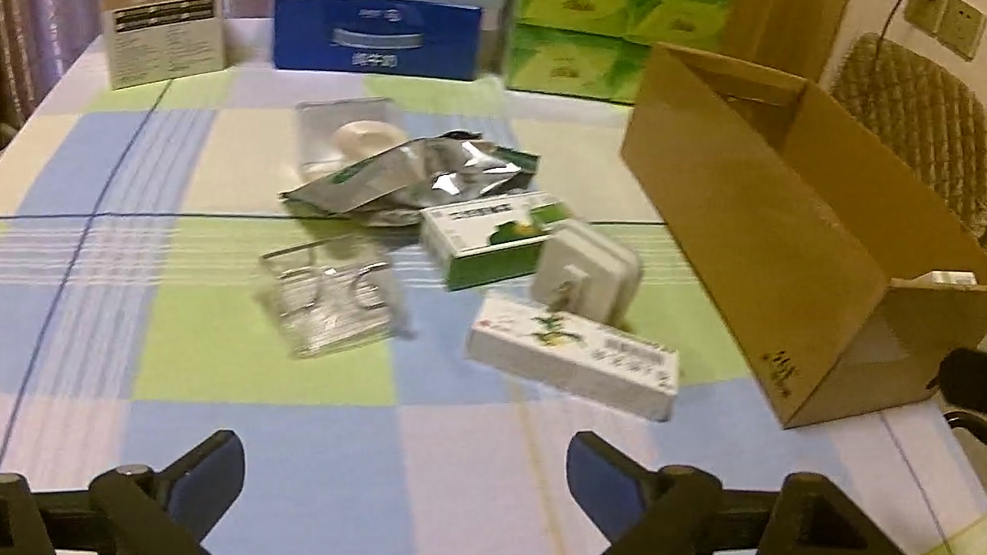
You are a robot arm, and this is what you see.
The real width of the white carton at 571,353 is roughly 44 millimeters.
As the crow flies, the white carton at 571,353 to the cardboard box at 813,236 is 174 millimeters.
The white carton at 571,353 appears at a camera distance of 326 millimeters.
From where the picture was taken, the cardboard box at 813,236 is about 300 millimeters away.
